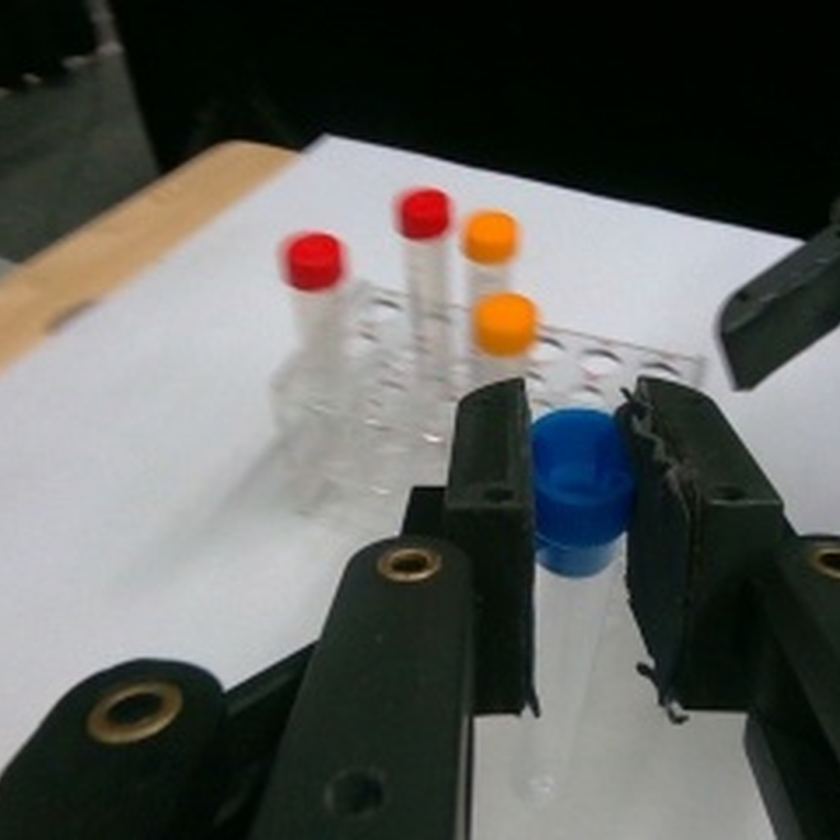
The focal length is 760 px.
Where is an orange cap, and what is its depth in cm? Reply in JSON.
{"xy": [505, 323], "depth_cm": 23.6}
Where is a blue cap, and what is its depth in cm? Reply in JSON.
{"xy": [582, 463], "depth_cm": 9.6}
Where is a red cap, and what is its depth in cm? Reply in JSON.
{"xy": [313, 250], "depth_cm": 25.1}
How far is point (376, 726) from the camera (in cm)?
5.3
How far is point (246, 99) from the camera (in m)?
1.417
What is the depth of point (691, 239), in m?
0.505
